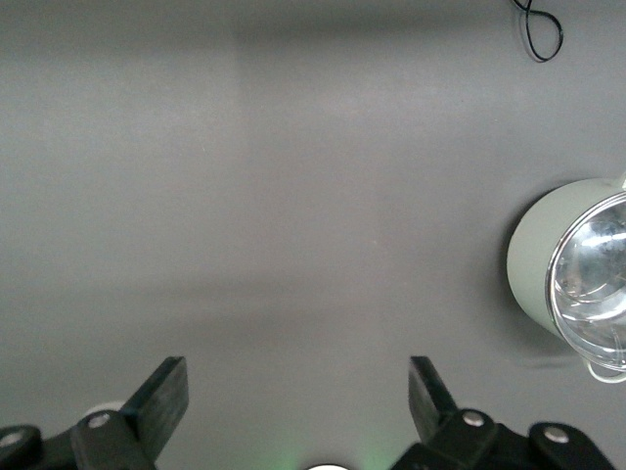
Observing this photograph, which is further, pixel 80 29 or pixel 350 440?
pixel 350 440

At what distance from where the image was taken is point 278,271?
0.629m

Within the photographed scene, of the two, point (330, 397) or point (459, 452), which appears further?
point (330, 397)

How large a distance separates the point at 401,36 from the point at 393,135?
141mm

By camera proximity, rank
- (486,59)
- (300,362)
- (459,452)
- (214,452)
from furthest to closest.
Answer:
(214,452), (300,362), (486,59), (459,452)

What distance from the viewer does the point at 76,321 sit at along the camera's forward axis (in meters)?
0.658

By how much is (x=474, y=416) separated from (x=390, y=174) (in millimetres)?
514

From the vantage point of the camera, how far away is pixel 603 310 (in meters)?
0.569

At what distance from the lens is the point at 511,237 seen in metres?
0.607

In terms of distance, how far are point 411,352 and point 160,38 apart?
640 millimetres

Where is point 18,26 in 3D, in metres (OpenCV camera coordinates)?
(-0.444, -0.313, 0.562)

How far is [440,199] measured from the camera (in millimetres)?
598

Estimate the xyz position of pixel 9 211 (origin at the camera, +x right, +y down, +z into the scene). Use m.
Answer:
(-0.507, -0.041, 0.621)

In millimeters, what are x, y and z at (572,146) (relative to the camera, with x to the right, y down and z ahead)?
(395, -138, 575)

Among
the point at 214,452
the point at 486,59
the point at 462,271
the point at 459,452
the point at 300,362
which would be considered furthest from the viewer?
the point at 214,452

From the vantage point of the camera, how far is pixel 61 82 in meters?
0.577

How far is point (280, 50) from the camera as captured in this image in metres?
0.560

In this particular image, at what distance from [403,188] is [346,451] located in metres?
0.491

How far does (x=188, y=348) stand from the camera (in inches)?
26.07

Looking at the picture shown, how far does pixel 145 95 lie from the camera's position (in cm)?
57.8

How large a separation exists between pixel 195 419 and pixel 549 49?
843 mm

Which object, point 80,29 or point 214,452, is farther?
point 214,452

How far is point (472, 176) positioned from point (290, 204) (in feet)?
0.952
